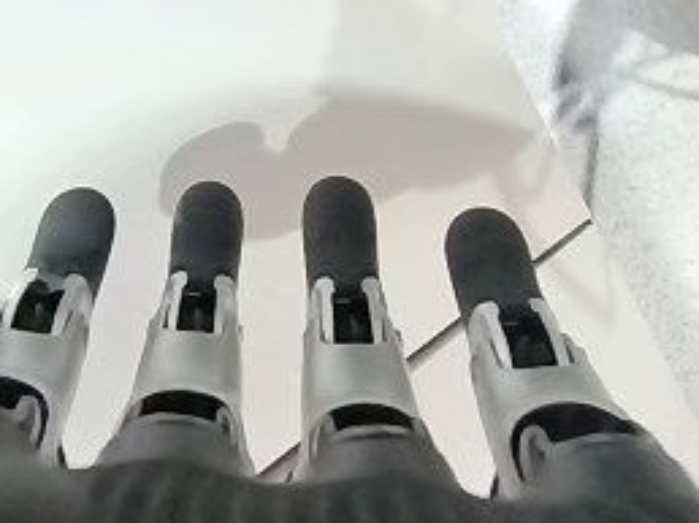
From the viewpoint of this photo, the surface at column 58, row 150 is 163 mm away.
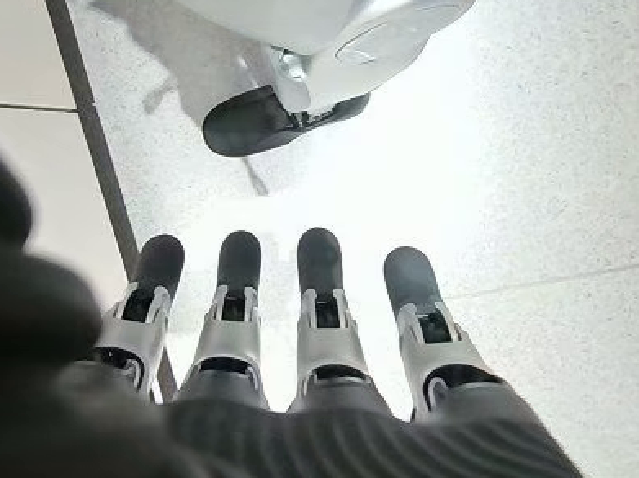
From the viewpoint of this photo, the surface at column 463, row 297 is 576 mm away.
